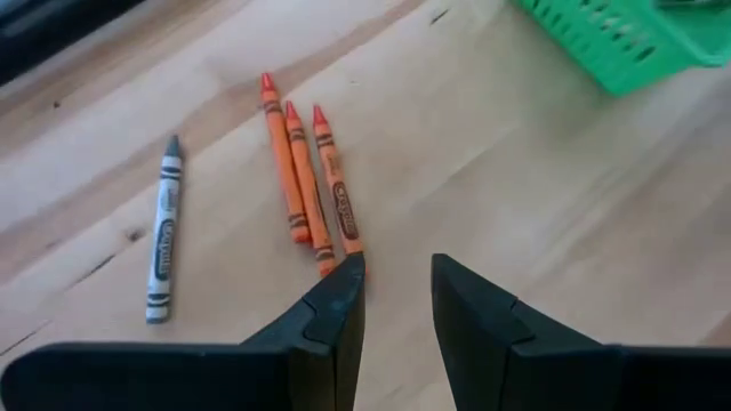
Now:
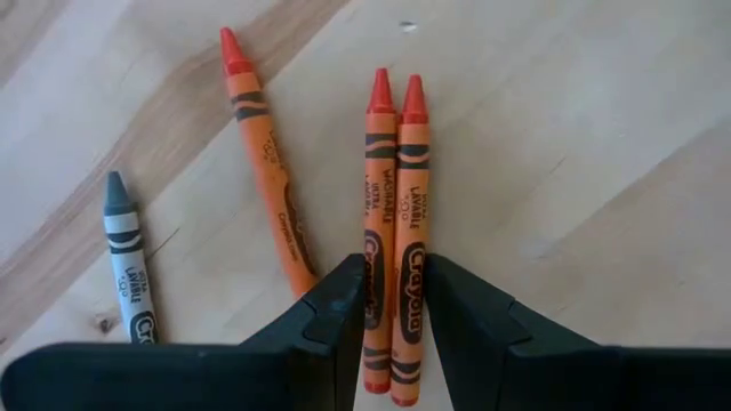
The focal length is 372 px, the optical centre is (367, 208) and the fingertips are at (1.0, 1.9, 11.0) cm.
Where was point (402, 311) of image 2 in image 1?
[341, 221]
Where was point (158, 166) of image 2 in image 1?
[202, 137]
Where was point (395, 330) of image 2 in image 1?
[337, 232]
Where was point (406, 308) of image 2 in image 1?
[342, 219]
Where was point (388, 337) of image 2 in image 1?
[332, 236]
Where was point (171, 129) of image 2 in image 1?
[217, 117]
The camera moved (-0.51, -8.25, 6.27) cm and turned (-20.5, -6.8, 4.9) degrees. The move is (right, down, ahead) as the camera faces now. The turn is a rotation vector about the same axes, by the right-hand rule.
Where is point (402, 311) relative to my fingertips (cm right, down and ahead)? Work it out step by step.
Same point in image 1: (341, 221)
Lens distortion: small
Without the rotation = (341, 221) rotated by (20.5, 6.8, -4.9) degrees = (381, 84)
Disparity in y = 84 − 311 = -227 px
Pixels from centre = 84 − 208 = -124 px
Depth = (focal length × move down − pixels from centre × move ahead) ÷ disparity = (372 × (-8.25) − (-124) × 6.27) ÷ (-227) = (-3069 − (-777.48)) ÷ (-227) = -2291.52 ÷ (-227) = 10.1 cm
Right of the camera = (x − centre x) × depth ÷ focal length = (402 − 367) × 10.1 ÷ 372 = 1.0 cm
Down from the camera = (y − centre y) × depth ÷ focal length = (311 − 208) × 10.1 ÷ 372 = 2.8 cm
Offset = (right, down, depth) − fingertips = (1.0, 2.8, 10.1) − (1.0, 1.9, 11.0) = (0.0, 0.9, -0.9) cm
If I closed now, would that point be between the fingertips? yes
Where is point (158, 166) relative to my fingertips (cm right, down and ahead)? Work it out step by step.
Same point in image 1: (202, 137)
Lens distortion: small
Without the rotation = (202, 137) rotated by (20.5, 6.8, -4.9) degrees = (223, 5)
Disparity in y = 5 − 166 = -161 px
Pixels from centre = 5 − 208 = -203 px
Depth = (focal length × move down − pixels from centre × move ahead) ÷ disparity = (372 × (-8.25) − (-203) × 6.27) ÷ (-161) = (-3069 − (-1272.81)) ÷ (-161) = -1796.19 ÷ (-161) = 11.2 cm
Right of the camera = (x − centre x) × depth ÷ focal length = (158 − 367) × 11.2 ÷ 372 = -6.3 cm
Down from the camera = (y − centre y) × depth ÷ focal length = (166 − 208) × 11.2 ÷ 372 = -1.3 cm
Offset = (right, down, depth) − fingertips = (-6.3, -1.3, 11.2) − (1.0, 1.9, 11.0) = (-7.3, -3.2, 0.2) cm
If I closed now, would that point be between the fingertips? no
